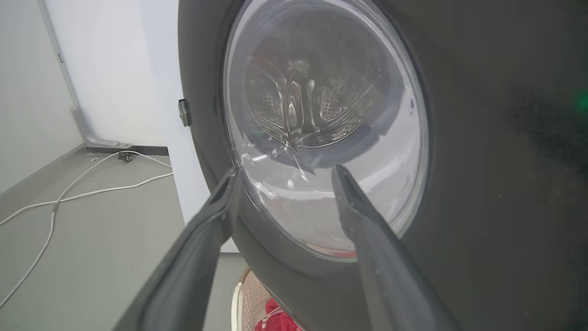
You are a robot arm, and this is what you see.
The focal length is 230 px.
what is distance of pixel (74, 213) to the camera
Round it. Tell me briefly. -> The z-distance from the camera to pixel (74, 213) is 79 centimeters.
What distance separates pixel (157, 177) from the camera? Round it. Tell me briefly. -> The range from the camera to pixel (157, 177) is 100 centimeters.
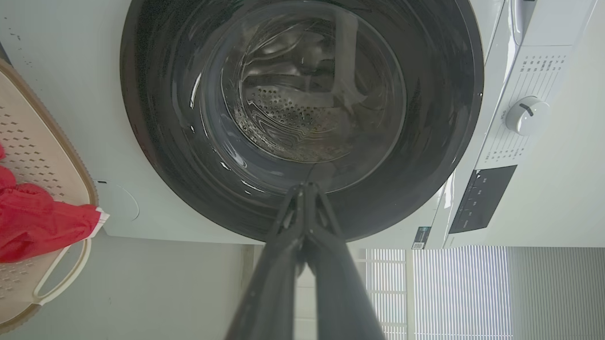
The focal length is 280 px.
what is distance of pixel (293, 80) to the camera
Round it. Tell me briefly. -> The z-distance from the camera to pixel (293, 80) is 46 centimeters.
What distance separates pixel (155, 129) from the camera? Round it. Tell me briefly. -> The range from the camera to pixel (155, 129) is 43 centimeters.
